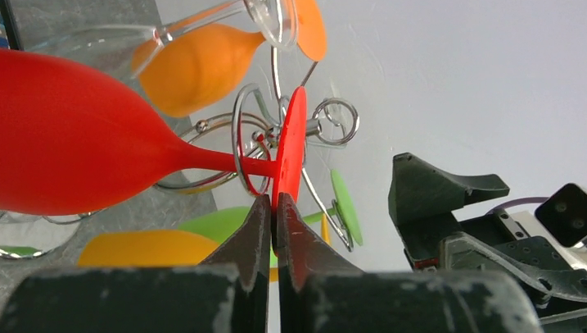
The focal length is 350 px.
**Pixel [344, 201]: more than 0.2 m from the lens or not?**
yes

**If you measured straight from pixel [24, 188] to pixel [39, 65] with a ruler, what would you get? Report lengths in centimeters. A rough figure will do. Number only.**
5

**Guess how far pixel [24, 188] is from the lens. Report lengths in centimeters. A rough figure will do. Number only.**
14

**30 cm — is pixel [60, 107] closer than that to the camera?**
yes

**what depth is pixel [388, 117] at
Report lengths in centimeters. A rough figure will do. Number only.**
64

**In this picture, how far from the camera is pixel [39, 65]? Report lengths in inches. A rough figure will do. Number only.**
6

